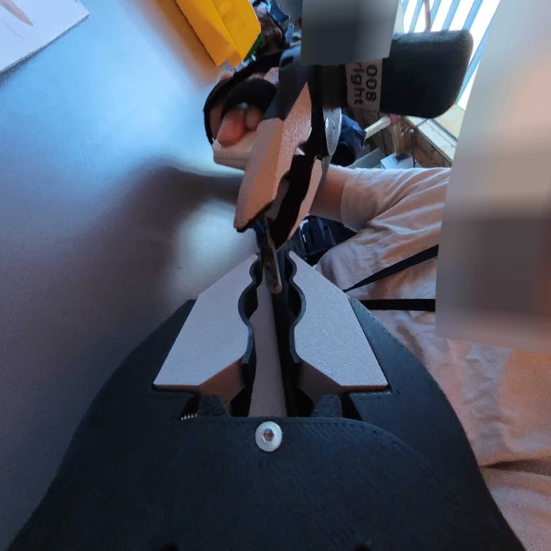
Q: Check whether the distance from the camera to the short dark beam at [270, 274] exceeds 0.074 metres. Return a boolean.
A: True
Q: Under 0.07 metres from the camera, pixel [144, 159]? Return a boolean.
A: False
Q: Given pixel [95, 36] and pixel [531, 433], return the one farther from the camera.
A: Pixel [531, 433]
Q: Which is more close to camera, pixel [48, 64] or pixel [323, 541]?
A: Pixel [323, 541]
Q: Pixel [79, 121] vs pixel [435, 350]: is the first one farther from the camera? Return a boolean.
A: False
